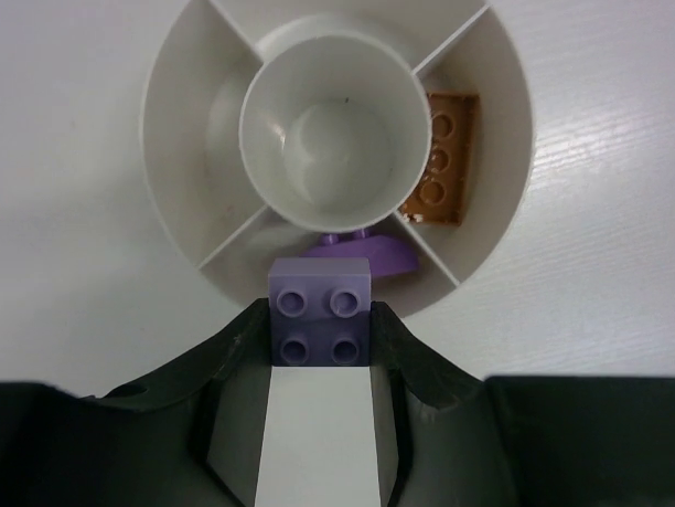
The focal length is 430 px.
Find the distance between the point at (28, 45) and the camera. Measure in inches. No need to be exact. about 10 in
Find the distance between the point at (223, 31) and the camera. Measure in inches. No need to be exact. about 7 in
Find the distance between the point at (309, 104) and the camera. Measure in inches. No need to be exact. about 9 in
